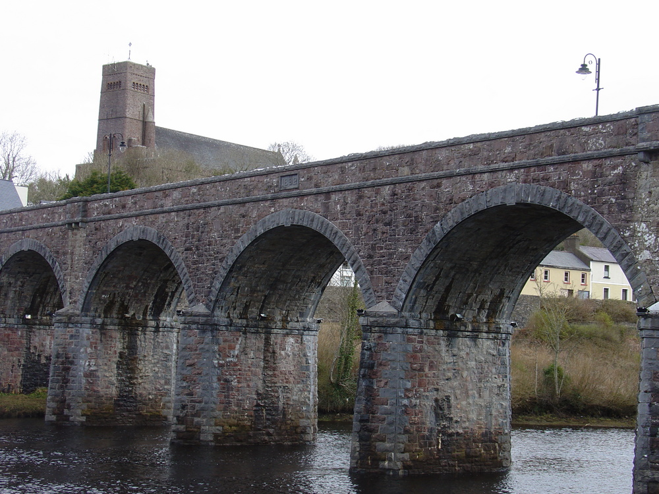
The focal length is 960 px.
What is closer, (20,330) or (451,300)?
(451,300)

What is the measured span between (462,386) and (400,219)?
3964 mm

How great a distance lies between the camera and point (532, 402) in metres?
35.7

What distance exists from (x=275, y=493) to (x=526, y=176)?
7934mm

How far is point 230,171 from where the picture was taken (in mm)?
65375

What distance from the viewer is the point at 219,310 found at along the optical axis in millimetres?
25172

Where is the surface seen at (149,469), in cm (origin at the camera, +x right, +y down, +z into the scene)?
(-412, 511, 2200)

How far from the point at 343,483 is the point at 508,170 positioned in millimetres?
7261

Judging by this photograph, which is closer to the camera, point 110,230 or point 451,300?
point 451,300

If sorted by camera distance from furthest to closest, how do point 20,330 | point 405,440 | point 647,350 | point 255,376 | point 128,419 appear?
point 20,330 > point 128,419 > point 255,376 > point 405,440 > point 647,350

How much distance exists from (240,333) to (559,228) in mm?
9351

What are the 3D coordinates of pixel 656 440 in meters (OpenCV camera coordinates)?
(5.17, 3.06, 15.13)

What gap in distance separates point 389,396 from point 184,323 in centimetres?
761

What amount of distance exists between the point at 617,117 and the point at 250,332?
1228 cm

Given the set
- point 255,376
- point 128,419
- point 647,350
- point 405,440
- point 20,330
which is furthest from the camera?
point 20,330

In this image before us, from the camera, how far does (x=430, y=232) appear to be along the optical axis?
19.6 meters

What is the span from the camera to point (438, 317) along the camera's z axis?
20703 mm

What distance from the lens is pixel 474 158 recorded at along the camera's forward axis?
19.1 m

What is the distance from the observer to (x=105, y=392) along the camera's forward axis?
99.4 ft

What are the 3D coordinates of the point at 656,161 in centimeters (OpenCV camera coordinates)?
(552, -145, 1620)

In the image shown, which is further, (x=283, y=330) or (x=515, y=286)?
(x=283, y=330)

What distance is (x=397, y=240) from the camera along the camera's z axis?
2031 cm

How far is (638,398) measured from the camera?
1547cm
